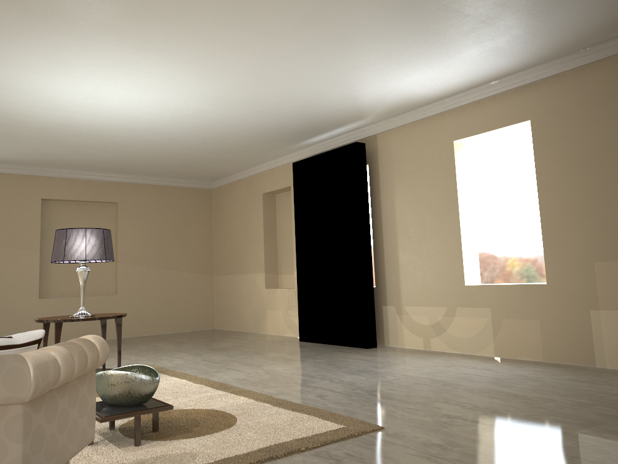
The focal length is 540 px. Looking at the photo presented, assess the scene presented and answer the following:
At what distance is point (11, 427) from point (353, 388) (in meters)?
2.44

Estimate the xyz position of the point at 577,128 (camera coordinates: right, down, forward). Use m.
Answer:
(2.05, -0.79, 4.14)

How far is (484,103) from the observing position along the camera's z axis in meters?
4.80

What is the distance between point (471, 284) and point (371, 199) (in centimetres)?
149

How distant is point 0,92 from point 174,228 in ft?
13.6

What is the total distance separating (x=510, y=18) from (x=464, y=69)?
88cm

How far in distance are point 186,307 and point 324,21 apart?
234 inches

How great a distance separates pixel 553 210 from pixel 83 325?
6.14 metres

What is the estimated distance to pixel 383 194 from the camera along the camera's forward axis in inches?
228

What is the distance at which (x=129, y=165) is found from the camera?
743cm

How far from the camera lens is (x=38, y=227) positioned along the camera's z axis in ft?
23.9

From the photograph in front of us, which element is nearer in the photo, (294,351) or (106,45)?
(106,45)

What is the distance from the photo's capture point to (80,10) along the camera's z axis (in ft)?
10.5

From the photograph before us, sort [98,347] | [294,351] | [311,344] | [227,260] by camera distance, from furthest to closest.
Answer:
[227,260] > [311,344] > [294,351] > [98,347]

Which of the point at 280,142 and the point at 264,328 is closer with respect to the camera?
the point at 280,142

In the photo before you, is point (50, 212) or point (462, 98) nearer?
point (462, 98)

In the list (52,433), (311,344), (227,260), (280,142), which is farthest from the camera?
(227,260)

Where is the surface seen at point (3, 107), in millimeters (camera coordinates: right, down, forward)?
(-2752, -1124, 4858)

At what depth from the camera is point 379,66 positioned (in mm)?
4249

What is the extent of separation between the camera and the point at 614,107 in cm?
392

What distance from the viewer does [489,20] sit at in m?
3.53

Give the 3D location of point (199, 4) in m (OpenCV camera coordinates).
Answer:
(-0.65, -1.35, 3.17)

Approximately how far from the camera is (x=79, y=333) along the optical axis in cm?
749
